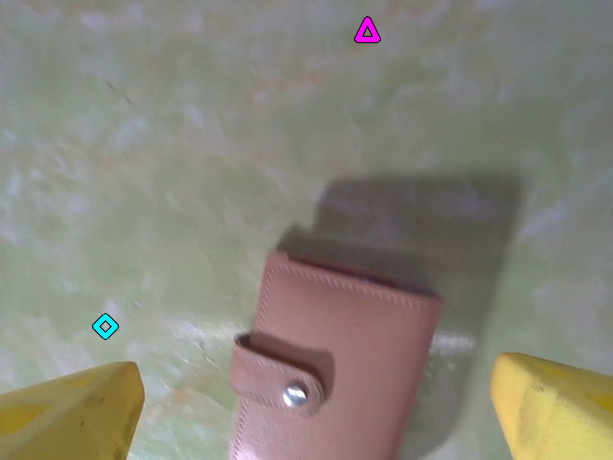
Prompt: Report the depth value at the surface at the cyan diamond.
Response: About 196 millimeters.

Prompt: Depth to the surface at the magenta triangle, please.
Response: About 152 millimeters.

